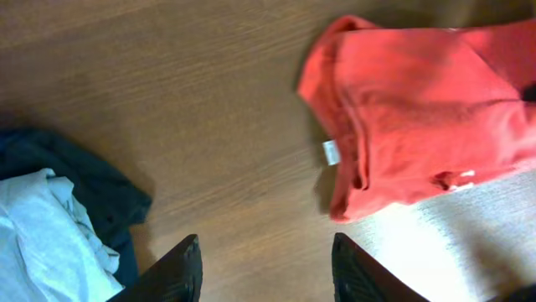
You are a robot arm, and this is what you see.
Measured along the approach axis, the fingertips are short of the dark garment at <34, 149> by seven inches.
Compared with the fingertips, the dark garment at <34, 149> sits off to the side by nine inches left.
